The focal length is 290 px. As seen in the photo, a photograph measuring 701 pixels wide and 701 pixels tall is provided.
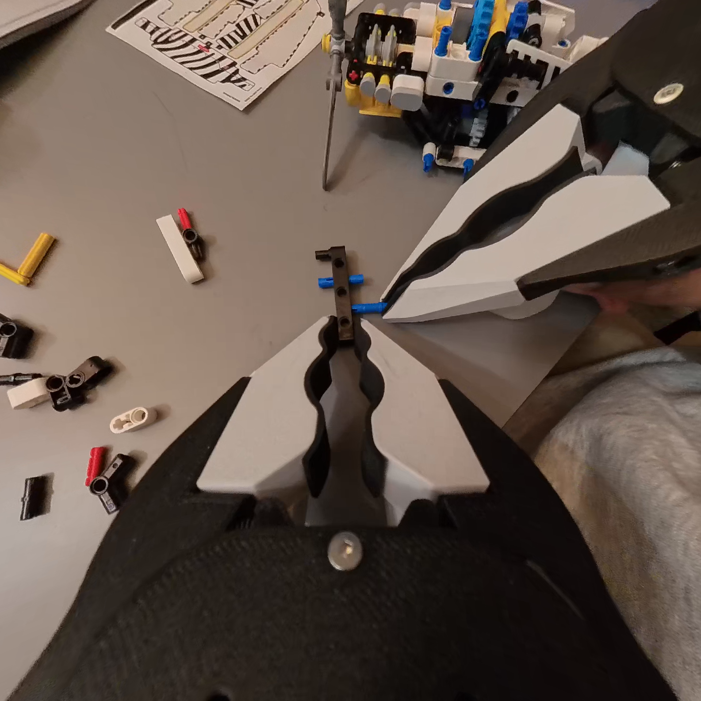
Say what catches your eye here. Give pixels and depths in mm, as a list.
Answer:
- sticker sheet (227, 41): 192 mm
- white beam (180, 248): 148 mm
- grey sleeve (625, 455): 109 mm
- short black beam (340, 292): 155 mm
- grey blade (330, 125): 158 mm

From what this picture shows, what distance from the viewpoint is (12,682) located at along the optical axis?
0.357ft

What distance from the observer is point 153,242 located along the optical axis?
0.155m

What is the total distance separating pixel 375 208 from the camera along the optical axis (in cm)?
17.4

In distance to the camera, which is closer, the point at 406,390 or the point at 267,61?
the point at 406,390

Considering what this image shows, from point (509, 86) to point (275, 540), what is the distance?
20.7 cm

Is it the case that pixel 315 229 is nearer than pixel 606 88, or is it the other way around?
pixel 606 88

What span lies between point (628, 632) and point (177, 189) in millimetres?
225

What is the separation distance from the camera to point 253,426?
0.078 metres

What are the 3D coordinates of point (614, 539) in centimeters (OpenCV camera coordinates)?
(9.6, 6.9, 10.7)

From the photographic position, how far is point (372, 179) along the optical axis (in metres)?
0.178

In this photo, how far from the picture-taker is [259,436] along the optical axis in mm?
75

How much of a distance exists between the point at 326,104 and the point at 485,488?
0.229 meters

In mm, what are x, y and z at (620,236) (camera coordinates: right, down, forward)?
(79, -33, 86)

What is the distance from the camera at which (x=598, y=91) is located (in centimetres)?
10.2

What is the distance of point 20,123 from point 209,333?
0.533 feet

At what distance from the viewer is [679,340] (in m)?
0.230

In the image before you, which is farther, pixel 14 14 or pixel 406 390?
pixel 14 14
